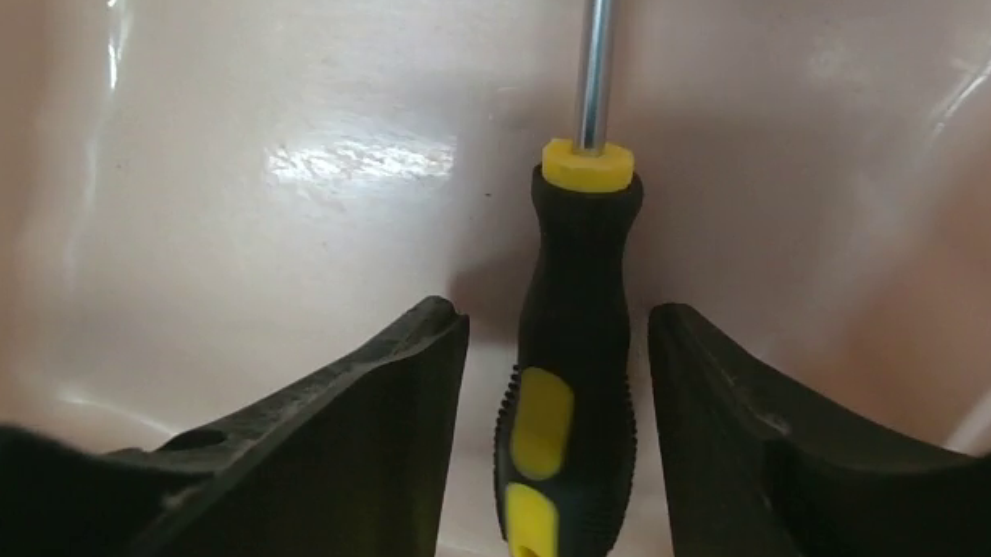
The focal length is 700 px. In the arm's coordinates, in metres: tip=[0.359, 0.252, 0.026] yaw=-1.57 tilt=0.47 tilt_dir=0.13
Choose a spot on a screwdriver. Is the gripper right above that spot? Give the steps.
Screwdriver: at (565, 418)
Where the gripper would land: (555, 315)
Gap right in the image ≈ 0.004 m
Gap up in the image ≈ -0.007 m
Image right, in the arm's axes = (cos(yaw), sin(yaw)) = (cos(-1.57), sin(-1.57)) = (0.001, -1.000)
Image up, in the arm's axes = (-sin(yaw), cos(yaw)) = (1.000, 0.001)
Move = gap right * image right + gap up * image up = 0.004 * (0.001, -1.000) + (-0.007) * (1.000, 0.001) = (-0.007, -0.004) m
Target = tip + move = (0.359, 0.252) + (-0.007, -0.004) = (0.352, 0.248) m
Length of the move = sqrt((-0.007)^2 + (-0.004)^2) = 0.008 m
Lined up (within 0.02 m)? 0.008 < 0.02, so yes
